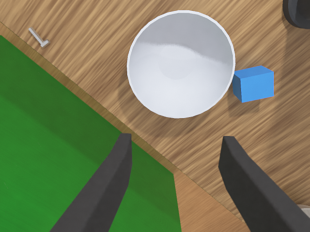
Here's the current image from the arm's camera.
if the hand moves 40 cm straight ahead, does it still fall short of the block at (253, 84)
no
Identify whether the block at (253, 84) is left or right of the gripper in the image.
right
